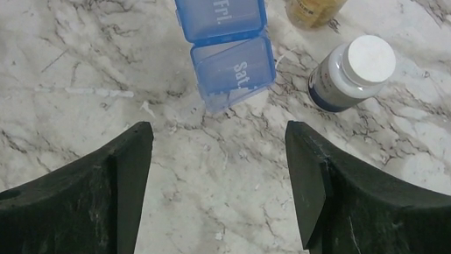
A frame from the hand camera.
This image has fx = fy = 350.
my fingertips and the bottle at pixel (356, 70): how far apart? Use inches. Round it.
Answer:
approx. 6 inches
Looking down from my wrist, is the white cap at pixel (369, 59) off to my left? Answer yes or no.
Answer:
no
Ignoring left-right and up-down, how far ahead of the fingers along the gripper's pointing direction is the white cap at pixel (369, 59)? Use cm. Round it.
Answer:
approx. 10 centimetres
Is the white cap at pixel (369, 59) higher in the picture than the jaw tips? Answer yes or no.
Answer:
yes
